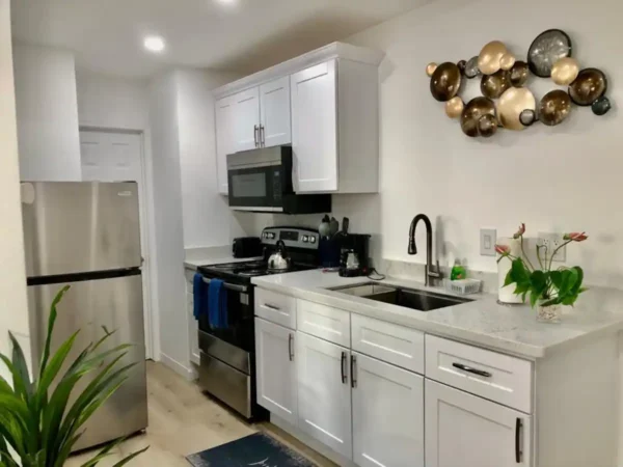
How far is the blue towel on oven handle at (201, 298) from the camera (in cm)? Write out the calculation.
Edges: (198, 271), (198, 320)
True span ≈ 33.8 cm
Span in the image = 320 − 271 = 49 px
Focal length ≈ 500 px
Distance = focal length × true span ÷ span in the image = 500 × 33.8 ÷ 49 = 344.9 cm
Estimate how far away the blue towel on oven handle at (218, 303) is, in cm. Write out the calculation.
Edges: (216, 278), (218, 328)
True span ≈ 32.4 cm
Span in the image = √((218 − 216)² + (328 − 278)²) = 50 px
Distance = focal length × true span ÷ span in the image = 500 × 32.4 ÷ 50 = 324.0 cm
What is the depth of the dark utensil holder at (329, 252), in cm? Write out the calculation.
Edges: (329, 237), (329, 267)
True span ≈ 19.6 cm
Span in the image = 267 − 237 = 30 px
Distance = focal length × true span ÷ span in the image = 500 × 19.6 ÷ 30 = 326.7 cm
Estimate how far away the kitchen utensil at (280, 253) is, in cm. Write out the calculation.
Edges: (278, 240), (278, 270)
True span ≈ 20.6 cm
Span in the image = 270 − 240 = 30 px
Distance = focal length × true span ÷ span in the image = 500 × 20.6 ÷ 30 = 343.3 cm
